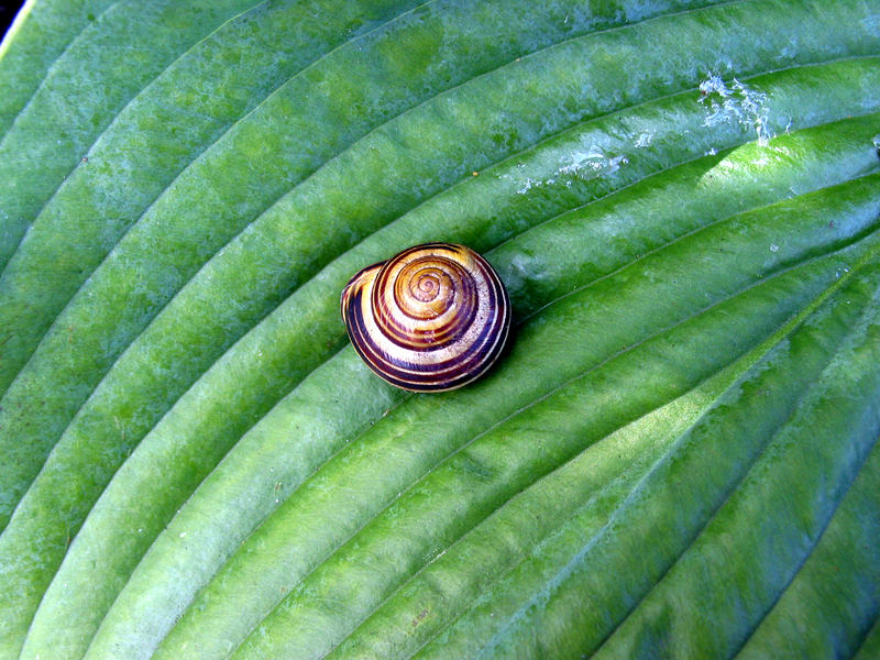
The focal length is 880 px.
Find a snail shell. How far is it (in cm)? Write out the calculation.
Pixel: (427, 316)
Edge pixels: (343, 318), (508, 314)
Apparent span = sqrt((508 - 343)**2 + (318 - 314)**2) = 165 px
Physical span ~ 2.2 cm
Distance from the camera = focal length * physical span / apparent span = 880 * 2.2 / 165 = 11.7 cm
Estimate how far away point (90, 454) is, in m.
0.123
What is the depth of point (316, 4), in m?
0.131
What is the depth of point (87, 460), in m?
0.123
